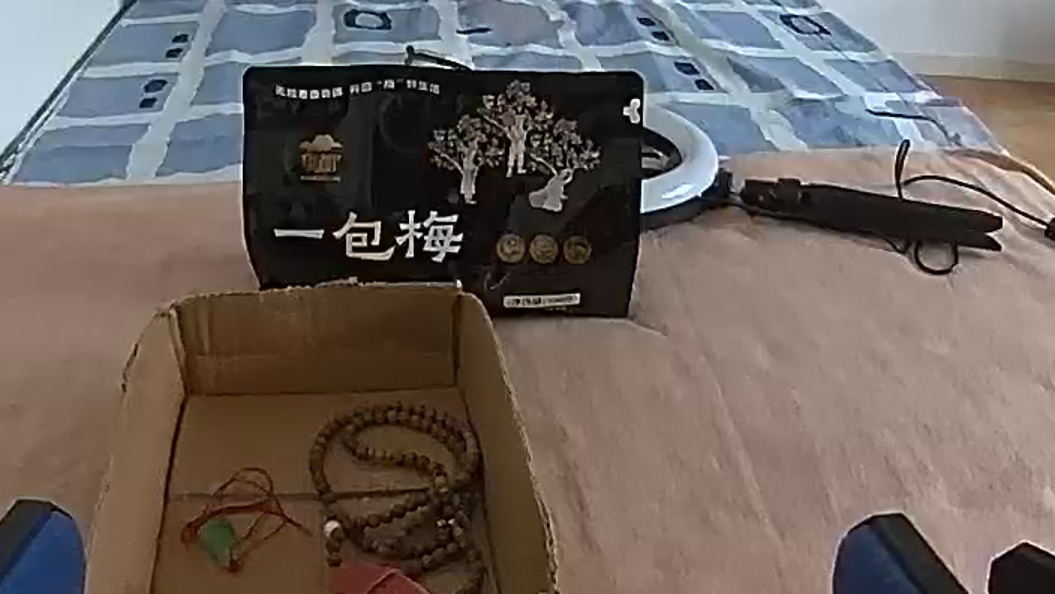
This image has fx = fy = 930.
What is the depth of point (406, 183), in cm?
54.0
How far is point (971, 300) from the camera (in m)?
0.58
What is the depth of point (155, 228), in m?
0.65
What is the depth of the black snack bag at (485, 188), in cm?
54.8
